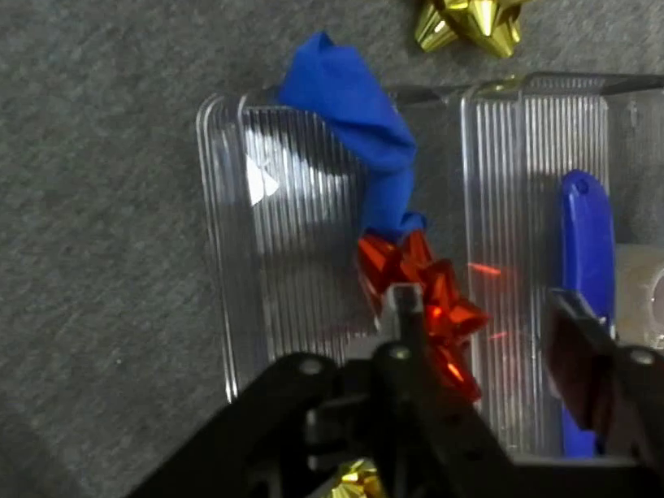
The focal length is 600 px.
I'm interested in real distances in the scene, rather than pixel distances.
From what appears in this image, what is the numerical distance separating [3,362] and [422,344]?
0.424 ft

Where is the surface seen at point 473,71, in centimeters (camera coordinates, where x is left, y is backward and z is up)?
(-6.3, -26.2, 7.9)

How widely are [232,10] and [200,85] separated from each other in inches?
1.12

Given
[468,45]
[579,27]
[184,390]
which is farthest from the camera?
[579,27]

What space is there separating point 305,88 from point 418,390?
0.11m

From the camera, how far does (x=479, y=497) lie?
75mm

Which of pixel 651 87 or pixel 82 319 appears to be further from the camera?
pixel 651 87

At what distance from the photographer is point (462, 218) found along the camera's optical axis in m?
0.22

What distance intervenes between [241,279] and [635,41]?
0.26m

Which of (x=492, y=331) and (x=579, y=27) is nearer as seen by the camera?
(x=492, y=331)

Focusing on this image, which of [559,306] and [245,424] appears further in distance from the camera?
[559,306]

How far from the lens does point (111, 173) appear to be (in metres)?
0.20

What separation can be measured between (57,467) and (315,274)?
10.5cm

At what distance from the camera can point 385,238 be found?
20.7 cm

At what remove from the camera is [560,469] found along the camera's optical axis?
91mm

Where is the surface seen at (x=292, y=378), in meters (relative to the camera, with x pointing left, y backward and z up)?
(0.007, -0.115, -0.025)

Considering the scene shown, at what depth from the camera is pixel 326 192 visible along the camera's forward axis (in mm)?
227

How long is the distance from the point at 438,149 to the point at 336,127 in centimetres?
5.2

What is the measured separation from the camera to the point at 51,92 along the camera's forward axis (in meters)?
0.18

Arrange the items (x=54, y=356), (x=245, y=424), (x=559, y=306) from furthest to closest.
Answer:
(x=54, y=356) → (x=559, y=306) → (x=245, y=424)

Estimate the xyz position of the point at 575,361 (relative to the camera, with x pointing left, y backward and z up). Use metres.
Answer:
(-0.062, -0.146, -0.029)

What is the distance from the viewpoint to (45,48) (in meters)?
0.18

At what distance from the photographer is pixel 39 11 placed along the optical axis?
7.17 inches
